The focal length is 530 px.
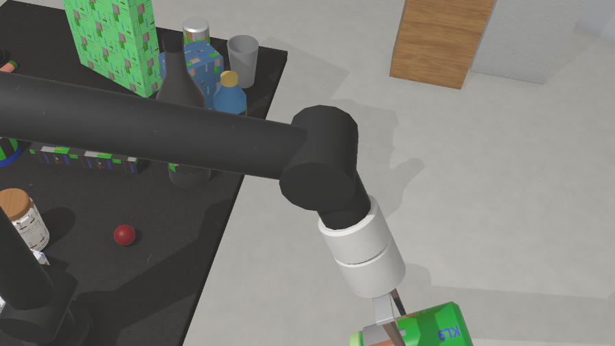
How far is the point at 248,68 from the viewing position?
3.674 ft

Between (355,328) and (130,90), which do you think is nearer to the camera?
(130,90)

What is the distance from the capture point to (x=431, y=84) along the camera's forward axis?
8.338ft

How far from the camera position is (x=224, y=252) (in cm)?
183.7

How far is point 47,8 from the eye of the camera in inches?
51.14

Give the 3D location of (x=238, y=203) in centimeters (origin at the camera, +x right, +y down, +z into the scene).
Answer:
(-25.8, 11.4, 198.3)

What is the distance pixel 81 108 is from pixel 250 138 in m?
0.141

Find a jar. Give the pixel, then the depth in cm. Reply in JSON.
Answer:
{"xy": [25, 217], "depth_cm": 79.3}

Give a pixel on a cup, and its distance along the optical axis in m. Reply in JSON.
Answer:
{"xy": [243, 60], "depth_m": 1.095}

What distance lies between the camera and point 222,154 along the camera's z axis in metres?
0.468

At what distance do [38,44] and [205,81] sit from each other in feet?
1.640

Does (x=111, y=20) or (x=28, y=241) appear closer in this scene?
(x=28, y=241)

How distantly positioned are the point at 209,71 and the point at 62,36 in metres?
0.494

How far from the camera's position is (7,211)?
77.7 cm

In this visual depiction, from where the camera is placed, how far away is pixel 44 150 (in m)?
0.951

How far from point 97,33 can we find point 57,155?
0.271m

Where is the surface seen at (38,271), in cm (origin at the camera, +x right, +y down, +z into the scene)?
(-32.1, 11.7, 63.0)

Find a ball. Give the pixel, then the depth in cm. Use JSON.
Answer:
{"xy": [124, 235], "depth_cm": 85.7}

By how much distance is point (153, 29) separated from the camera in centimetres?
103.6

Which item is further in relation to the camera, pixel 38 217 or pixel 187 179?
pixel 187 179
